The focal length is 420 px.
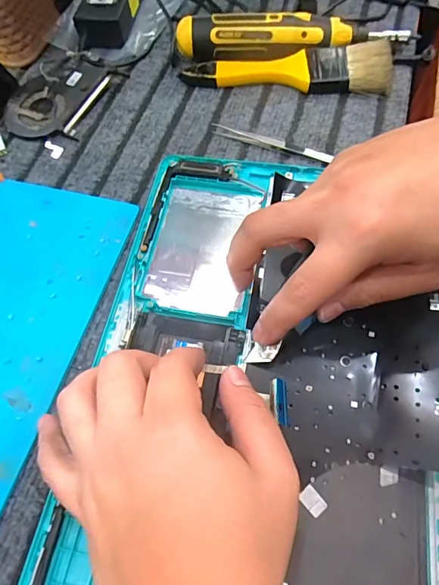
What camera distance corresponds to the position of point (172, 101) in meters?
0.40

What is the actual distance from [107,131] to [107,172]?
4.9 centimetres

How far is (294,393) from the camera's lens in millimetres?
263

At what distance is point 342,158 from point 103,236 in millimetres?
182

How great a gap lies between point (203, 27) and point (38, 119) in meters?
0.17

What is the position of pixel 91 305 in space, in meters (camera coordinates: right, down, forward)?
(-0.090, 0.009, 0.301)

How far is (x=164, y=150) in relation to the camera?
372 mm

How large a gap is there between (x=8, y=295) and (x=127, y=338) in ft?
0.33

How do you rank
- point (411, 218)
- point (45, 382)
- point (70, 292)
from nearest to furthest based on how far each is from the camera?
1. point (411, 218)
2. point (45, 382)
3. point (70, 292)

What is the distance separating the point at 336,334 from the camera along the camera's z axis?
280 mm

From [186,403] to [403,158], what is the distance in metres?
0.16

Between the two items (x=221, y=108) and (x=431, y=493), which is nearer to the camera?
(x=431, y=493)

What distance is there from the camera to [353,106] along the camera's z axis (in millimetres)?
384

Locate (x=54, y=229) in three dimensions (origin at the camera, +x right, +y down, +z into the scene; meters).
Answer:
(-0.129, -0.049, 0.331)

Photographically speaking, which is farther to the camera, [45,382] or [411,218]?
[45,382]

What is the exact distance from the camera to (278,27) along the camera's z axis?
0.39 m

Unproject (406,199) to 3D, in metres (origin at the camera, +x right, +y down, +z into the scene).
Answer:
(0.091, -0.045, 0.206)

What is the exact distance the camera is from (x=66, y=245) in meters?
0.32

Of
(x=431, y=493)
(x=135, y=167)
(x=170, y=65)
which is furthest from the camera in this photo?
(x=170, y=65)

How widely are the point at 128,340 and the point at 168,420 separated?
10.3cm

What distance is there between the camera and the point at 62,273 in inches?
12.29

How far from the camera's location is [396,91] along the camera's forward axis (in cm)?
39.1

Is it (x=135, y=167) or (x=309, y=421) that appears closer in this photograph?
(x=309, y=421)
